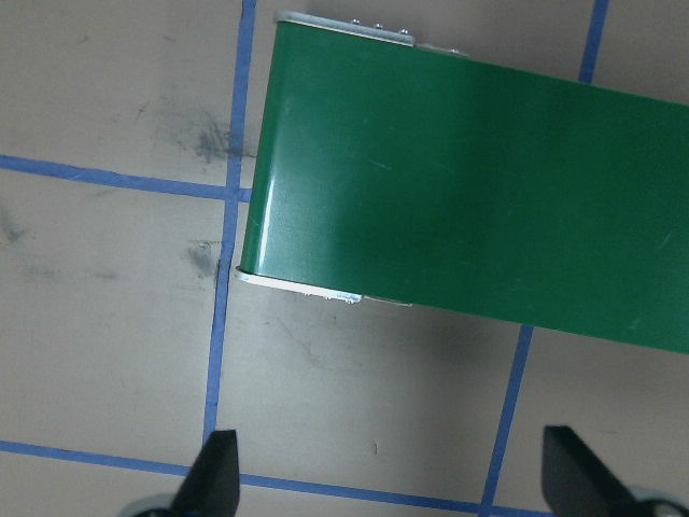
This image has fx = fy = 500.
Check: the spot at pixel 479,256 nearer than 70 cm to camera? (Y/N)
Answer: Y
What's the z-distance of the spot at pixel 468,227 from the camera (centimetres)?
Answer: 30.7 cm
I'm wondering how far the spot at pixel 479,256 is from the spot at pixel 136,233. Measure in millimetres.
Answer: 254 mm
